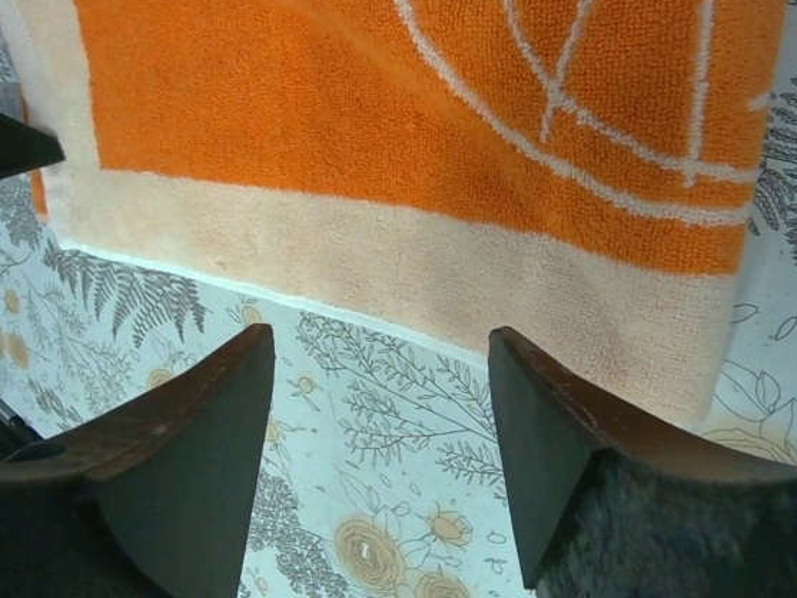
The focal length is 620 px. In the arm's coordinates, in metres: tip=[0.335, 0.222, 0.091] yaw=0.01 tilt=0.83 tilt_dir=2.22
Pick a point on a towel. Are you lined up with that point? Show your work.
Towel: pixel (405, 115)
Spot straight below the gripper: (494, 273)
Error right in the image ≈ -0.032 m
Error up in the image ≈ 0.050 m
Image right, in the arm's axes = (cos(yaw), sin(yaw)) = (cos(0.01), sin(0.01)) = (1.000, 0.010)
Image up, in the arm's axes = (-sin(yaw), cos(yaw)) = (-0.010, 1.000)
Move = error right × image right + error up × image up = -0.032 × (1.000, 0.010) + 0.050 × (-0.010, 1.000) = (-0.033, 0.050) m
Goal = tip + move = (0.335, 0.222) + (-0.033, 0.050) = (0.302, 0.272) m
Length of the move = √((-0.033)² + 0.050²) = 0.060 m
Lined up (within 0.02 m)? 0.060 ≥ 0.02, so no
